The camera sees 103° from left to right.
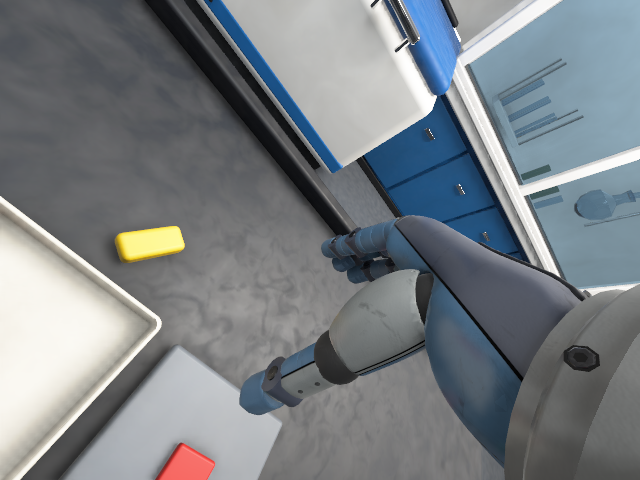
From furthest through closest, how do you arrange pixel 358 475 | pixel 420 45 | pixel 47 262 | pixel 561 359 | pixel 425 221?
pixel 420 45
pixel 358 475
pixel 47 262
pixel 425 221
pixel 561 359

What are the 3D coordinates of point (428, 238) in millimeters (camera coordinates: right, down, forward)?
(38, -1, 91)

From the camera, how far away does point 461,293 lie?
64 mm

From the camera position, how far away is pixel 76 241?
24.8 cm

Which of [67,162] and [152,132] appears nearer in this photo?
[67,162]

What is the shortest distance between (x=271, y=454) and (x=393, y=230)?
35.0 cm

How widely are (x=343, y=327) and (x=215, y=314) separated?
0.277 metres

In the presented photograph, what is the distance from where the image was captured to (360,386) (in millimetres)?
451

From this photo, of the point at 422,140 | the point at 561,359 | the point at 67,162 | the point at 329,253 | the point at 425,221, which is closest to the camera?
the point at 561,359

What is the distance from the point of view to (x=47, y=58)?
271 mm

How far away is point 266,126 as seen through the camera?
415mm

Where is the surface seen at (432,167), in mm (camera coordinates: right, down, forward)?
(921, -594, 2112)

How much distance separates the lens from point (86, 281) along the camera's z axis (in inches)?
9.53

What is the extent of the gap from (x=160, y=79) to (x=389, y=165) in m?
2.086

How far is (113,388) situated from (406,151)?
2225mm

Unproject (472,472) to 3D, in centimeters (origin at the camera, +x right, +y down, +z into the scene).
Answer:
(37.2, 56.7, 62.8)

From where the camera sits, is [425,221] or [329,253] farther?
[329,253]

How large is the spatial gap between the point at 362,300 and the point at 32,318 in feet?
0.944

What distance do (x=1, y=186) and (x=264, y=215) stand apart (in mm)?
264

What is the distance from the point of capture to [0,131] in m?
0.233

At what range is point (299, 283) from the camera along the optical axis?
0.420 m

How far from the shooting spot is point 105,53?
0.312 meters

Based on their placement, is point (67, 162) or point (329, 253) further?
point (67, 162)
